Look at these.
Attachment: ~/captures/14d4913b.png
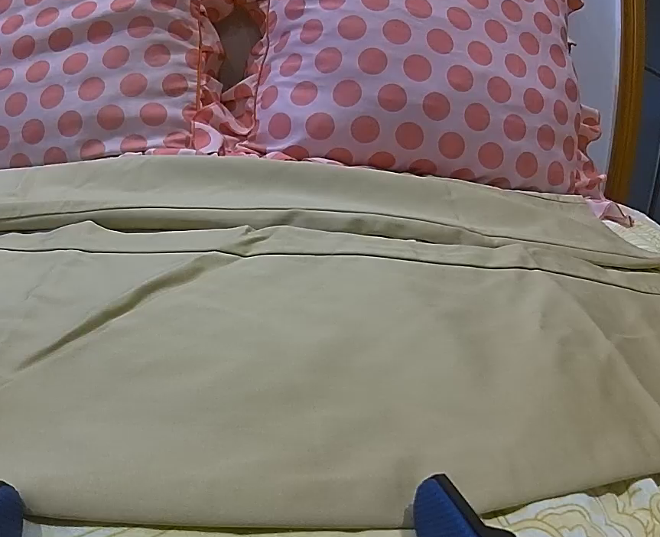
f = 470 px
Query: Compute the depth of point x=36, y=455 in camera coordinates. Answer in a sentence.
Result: In this image, the depth of point x=36, y=455 is roughly 11.4 centimeters.
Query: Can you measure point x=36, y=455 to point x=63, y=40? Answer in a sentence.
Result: A straight line from point x=36, y=455 to point x=63, y=40 would be 49.9 centimeters long.
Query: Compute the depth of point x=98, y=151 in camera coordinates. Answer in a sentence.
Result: Point x=98, y=151 appears at a camera distance of 45.3 centimeters.
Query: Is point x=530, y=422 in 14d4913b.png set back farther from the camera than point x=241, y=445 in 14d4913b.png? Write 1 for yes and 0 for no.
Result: 1
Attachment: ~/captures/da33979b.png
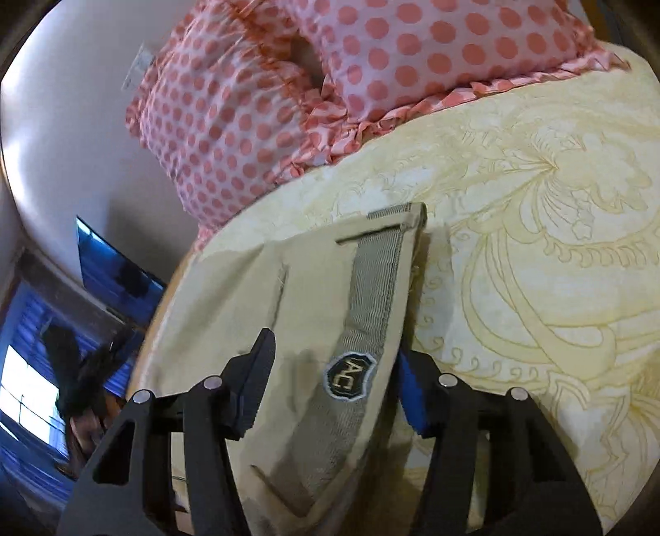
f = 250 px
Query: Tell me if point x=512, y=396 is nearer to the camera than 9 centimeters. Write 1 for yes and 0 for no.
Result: 1
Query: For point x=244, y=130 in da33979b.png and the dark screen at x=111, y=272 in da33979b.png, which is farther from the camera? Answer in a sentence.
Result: Checking point x=244, y=130 in da33979b.png against the dark screen at x=111, y=272 in da33979b.png, the farther from the camera turns out to be the dark screen at x=111, y=272 in da33979b.png.
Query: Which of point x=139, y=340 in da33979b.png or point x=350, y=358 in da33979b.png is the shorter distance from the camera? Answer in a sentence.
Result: From the camera's viewpoint, the closer of point x=139, y=340 in da33979b.png and point x=350, y=358 in da33979b.png is point x=350, y=358 in da33979b.png.
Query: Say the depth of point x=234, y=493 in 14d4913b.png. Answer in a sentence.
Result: Measured from the camera, point x=234, y=493 in 14d4913b.png is 11.8 centimeters away.
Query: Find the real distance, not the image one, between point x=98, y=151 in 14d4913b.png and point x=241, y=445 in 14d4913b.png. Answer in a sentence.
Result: A string stretched from point x=98, y=151 in 14d4913b.png to point x=241, y=445 in 14d4913b.png would measure 42.7 centimeters.
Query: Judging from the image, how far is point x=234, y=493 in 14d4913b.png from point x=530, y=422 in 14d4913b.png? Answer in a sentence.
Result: The segment joining point x=234, y=493 in 14d4913b.png and point x=530, y=422 in 14d4913b.png has a length of 11.3 centimeters.
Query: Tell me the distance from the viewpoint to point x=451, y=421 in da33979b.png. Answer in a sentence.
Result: Measured from the camera, point x=451, y=421 in da33979b.png is 5.4 centimeters away.
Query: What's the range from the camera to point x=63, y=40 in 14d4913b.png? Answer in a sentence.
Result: The distance between the lens and point x=63, y=40 in 14d4913b.png is 43.4 centimeters.
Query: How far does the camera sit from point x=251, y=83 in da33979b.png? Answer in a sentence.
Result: Point x=251, y=83 in da33979b.png lies at roughly 33.3 centimeters from the camera.
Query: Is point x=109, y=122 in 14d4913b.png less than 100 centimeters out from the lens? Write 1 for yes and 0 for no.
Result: 1
